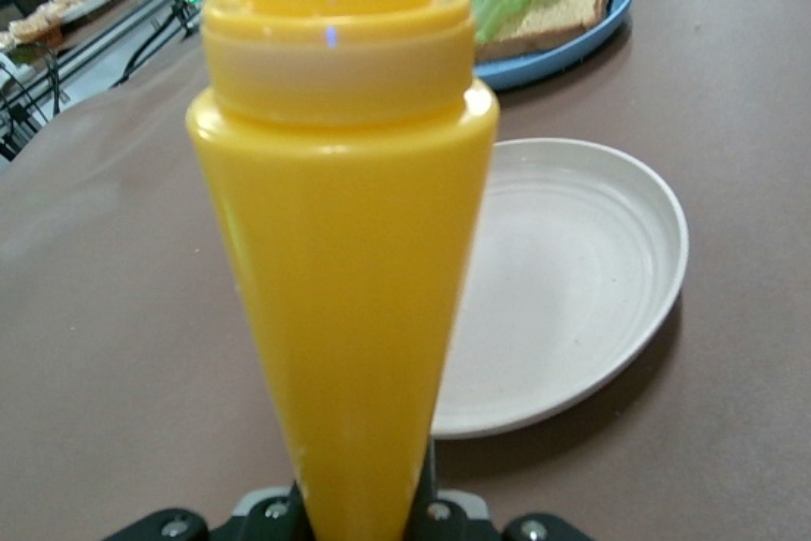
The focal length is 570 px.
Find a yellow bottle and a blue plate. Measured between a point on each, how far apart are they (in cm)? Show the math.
Yellow bottle: at (342, 125), depth ≈ 6.5 cm
Blue plate: at (505, 74), depth ≈ 42.4 cm
Gap across the image ≈ 14.8 cm
Depth gap = 42.4 − 6.5 = 35.9 cm
Distance = √(gap across the image² + depth gap²) = √(14.8² + 35.9²) = 38.8 cm
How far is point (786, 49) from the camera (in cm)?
35.5
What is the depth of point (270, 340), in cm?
8.0
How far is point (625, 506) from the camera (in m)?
0.198
